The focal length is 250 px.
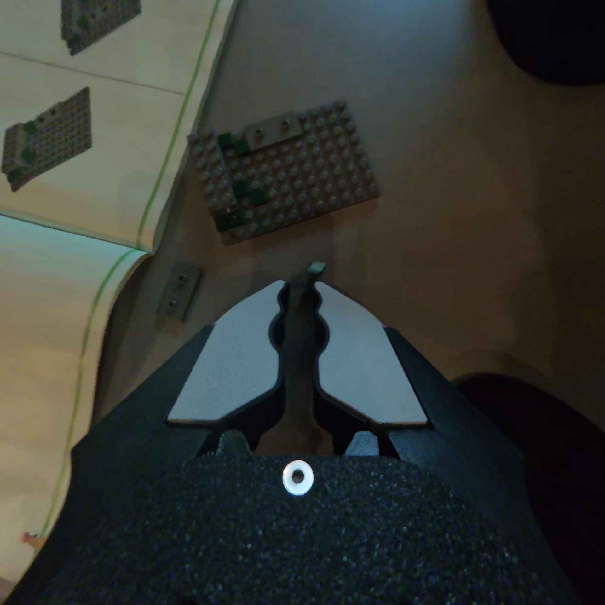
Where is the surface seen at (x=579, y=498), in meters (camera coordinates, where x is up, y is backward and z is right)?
(-0.092, -0.119, 0.130)

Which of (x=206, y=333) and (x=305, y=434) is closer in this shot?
(x=206, y=333)

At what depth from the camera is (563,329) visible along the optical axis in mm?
142

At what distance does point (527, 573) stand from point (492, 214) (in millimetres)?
163

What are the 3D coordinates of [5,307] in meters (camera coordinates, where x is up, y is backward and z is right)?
(-0.002, -0.130, -0.152)

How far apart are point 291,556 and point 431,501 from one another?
2.6cm

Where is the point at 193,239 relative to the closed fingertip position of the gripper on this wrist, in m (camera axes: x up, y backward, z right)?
(0.029, -0.009, -0.064)

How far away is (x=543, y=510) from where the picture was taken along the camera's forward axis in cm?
11.9

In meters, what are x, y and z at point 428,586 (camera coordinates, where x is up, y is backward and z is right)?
(-0.042, -0.038, 0.019)

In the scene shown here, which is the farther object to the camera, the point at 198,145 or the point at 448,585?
the point at 198,145

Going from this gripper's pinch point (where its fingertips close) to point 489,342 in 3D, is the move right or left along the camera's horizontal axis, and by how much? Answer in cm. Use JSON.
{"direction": "right", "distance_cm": 10.6}

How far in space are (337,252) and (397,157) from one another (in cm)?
6.8

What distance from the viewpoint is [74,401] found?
0.134m

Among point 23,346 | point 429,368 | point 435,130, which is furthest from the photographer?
point 435,130

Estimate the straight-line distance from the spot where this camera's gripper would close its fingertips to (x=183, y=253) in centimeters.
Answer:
7.3

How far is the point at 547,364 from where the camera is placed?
0.460 ft

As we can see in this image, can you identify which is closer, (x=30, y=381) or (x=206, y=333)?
(x=206, y=333)

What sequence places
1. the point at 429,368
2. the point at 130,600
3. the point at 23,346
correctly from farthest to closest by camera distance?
the point at 23,346, the point at 429,368, the point at 130,600

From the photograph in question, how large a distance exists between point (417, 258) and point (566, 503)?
0.136 m

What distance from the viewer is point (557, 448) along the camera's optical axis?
0.407 ft

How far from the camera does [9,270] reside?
131 millimetres

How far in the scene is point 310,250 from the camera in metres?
0.150

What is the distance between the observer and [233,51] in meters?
0.162

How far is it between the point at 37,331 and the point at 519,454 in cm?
24.6

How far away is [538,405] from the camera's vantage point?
5.15 inches

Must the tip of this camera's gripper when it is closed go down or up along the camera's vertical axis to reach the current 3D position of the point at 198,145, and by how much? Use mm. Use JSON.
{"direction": "up", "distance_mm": 80}

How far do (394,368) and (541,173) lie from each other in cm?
16.5
